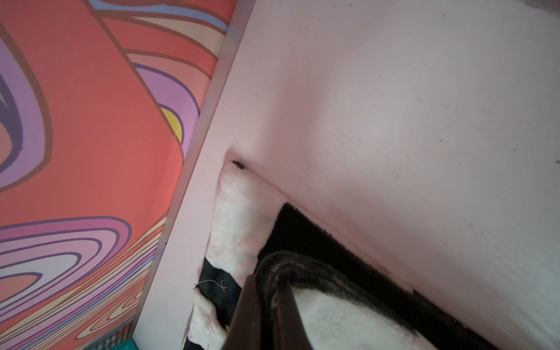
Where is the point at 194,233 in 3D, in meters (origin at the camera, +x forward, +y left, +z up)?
(0.281, 0.115, -0.079)

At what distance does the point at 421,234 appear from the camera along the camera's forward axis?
12.9cm

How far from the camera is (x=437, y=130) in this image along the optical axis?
114 mm

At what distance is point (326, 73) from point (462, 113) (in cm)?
8.2

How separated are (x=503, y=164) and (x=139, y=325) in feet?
2.377

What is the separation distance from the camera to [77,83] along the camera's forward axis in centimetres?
15.6

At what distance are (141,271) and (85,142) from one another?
1.093ft

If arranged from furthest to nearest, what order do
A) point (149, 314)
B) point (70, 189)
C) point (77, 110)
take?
point (149, 314) → point (70, 189) → point (77, 110)

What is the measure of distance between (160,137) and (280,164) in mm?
158

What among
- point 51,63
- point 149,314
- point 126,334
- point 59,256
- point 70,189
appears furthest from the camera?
point 126,334

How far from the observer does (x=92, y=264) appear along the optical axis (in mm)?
303

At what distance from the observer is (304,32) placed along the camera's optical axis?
14.5cm

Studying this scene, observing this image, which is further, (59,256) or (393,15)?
(59,256)

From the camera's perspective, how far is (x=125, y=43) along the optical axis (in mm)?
160

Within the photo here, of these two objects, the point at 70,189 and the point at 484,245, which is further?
the point at 70,189

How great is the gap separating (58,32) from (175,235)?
0.258m

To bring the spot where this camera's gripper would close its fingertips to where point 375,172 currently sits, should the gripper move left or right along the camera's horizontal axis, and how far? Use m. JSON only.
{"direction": "right", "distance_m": 0.069}

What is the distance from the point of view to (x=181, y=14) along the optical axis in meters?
0.173

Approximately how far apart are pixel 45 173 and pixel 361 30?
0.286 meters

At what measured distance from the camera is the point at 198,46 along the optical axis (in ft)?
0.656

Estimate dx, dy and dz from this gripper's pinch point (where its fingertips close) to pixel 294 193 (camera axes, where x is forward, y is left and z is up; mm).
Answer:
(82, -17, 35)

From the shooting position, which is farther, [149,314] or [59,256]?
[149,314]

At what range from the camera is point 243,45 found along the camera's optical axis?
17.6 cm

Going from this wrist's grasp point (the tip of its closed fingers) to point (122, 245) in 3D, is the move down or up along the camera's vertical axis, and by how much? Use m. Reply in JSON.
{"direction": "down", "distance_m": 0.058}

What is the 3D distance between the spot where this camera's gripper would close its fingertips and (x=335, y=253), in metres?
0.082

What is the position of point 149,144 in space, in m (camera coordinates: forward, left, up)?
(0.232, 0.149, 0.034)

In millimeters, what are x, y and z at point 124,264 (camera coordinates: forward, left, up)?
(359, 275, -153)
